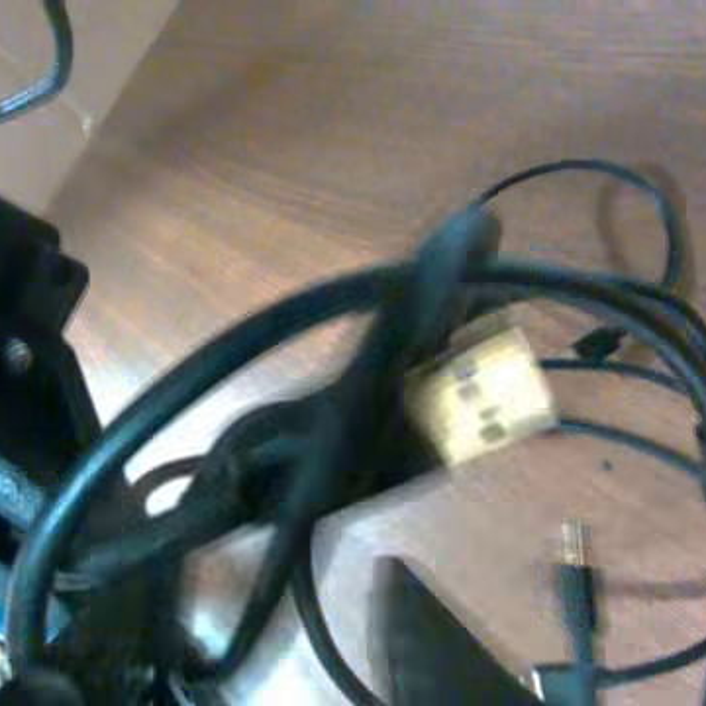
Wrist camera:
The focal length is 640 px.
Could you estimate how far the free plug @ (569, 546) is from the fingertips of the gripper? ~278 mm
